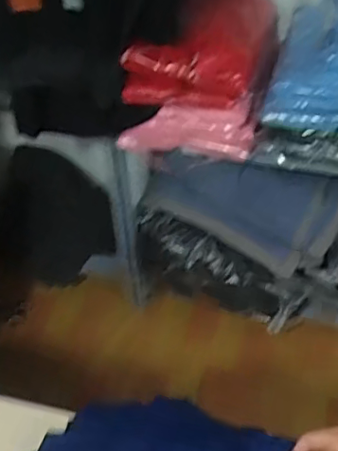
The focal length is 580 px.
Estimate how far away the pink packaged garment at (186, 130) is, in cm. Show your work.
Opposite edges: (117, 141), (255, 126)
True size ~ 31.1 cm
Size in the image = sqrt((255 - 117)**2 + (141 - 126)**2) = 139 px
Distance = focal length * true size / size in the image = 580 * 31.1 / 139 = 129.8 cm
